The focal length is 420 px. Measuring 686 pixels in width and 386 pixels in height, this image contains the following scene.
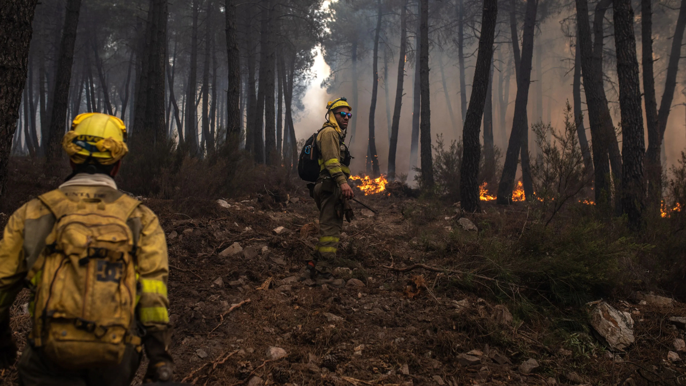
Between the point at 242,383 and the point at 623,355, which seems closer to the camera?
the point at 242,383

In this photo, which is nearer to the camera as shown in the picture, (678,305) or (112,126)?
(112,126)

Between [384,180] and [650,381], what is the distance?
11.6 metres

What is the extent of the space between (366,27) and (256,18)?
1317cm

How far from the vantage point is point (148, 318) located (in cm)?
161

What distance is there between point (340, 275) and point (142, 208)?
11.5 ft

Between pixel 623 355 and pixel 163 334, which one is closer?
pixel 163 334

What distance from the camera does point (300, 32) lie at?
795 inches

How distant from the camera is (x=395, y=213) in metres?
9.64

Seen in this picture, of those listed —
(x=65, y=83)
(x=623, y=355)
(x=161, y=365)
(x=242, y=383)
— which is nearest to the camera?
(x=161, y=365)

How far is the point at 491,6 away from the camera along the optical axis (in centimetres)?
862

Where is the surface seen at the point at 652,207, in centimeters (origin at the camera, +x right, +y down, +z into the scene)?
(436, 20, 591)

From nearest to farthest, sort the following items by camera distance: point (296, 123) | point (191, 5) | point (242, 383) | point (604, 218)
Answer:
point (242, 383)
point (604, 218)
point (191, 5)
point (296, 123)

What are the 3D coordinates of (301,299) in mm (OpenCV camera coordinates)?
(-417, 1075, 4219)

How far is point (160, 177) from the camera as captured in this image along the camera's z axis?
6977mm

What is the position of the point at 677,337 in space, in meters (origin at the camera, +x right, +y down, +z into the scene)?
(3.09, 1.33, 3.87)

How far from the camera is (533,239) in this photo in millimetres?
4977

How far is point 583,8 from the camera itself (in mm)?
9836

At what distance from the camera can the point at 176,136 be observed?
338 inches

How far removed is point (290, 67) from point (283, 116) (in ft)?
95.5

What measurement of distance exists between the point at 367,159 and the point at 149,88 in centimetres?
1431

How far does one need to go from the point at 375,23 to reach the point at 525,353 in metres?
29.1

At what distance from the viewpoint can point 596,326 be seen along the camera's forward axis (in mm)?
3887
